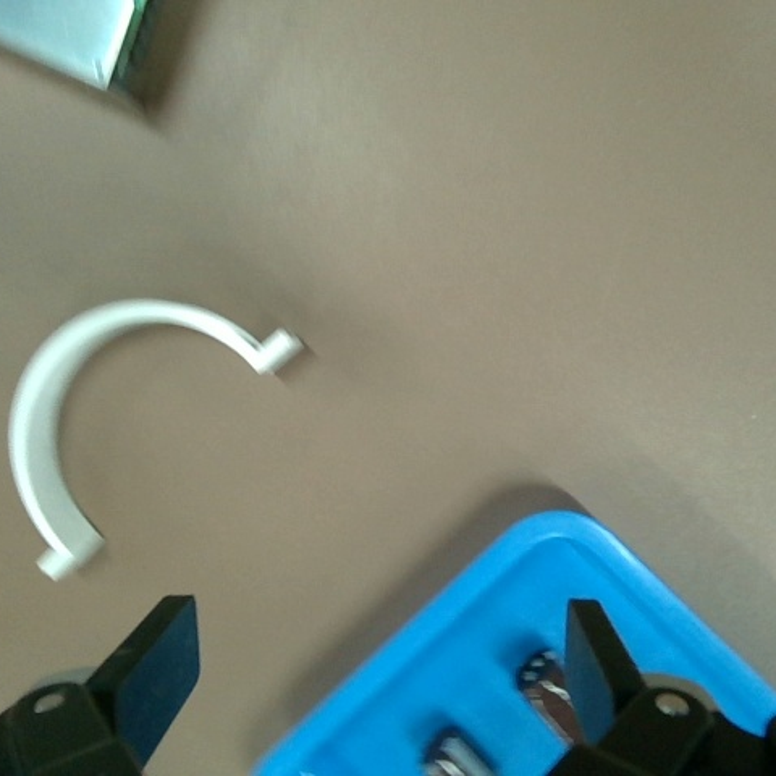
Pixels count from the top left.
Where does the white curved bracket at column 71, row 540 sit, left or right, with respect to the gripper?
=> left
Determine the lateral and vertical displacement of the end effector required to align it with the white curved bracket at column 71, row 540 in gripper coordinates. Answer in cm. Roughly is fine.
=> 19 left, then 4 down
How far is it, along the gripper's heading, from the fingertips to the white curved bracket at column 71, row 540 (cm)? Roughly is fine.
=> 19
